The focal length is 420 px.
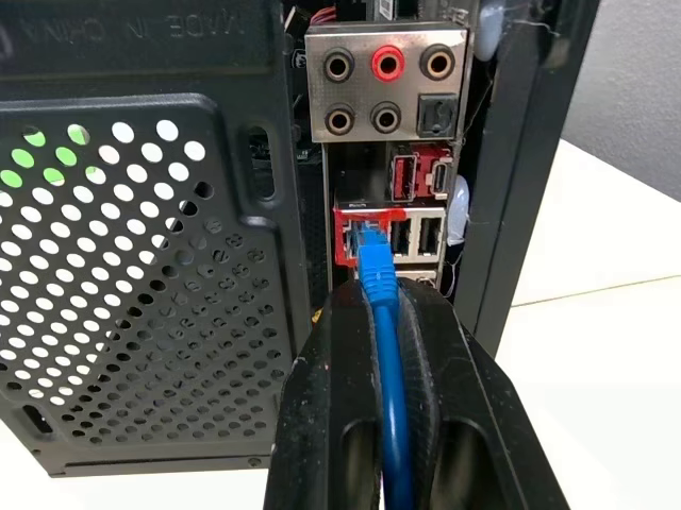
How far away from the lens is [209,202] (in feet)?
0.382

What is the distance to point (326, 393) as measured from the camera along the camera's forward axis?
0.061 meters

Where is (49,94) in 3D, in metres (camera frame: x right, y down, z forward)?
(-0.067, -0.038, 0.098)

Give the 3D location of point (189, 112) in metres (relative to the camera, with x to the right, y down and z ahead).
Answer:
(-0.035, -0.035, 0.101)

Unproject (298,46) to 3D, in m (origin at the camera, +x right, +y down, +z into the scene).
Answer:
(-0.009, -0.051, 0.102)

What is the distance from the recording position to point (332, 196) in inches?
5.00

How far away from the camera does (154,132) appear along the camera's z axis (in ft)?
0.340

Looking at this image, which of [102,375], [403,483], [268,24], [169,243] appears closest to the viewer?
[403,483]

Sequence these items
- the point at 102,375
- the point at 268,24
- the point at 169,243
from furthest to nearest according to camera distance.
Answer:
the point at 102,375 → the point at 169,243 → the point at 268,24

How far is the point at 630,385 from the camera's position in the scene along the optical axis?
230mm

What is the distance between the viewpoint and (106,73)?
9.6 centimetres

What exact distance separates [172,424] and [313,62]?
0.155 metres

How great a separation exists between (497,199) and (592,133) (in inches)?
22.28

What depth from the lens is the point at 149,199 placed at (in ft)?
0.376

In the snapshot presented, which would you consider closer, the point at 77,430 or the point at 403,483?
the point at 403,483

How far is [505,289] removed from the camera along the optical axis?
14.5 cm

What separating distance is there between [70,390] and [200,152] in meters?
0.117

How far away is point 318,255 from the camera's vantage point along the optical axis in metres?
0.137

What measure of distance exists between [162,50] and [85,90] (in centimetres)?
2.2

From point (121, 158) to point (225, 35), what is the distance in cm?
4.2

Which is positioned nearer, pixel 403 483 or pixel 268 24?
pixel 403 483
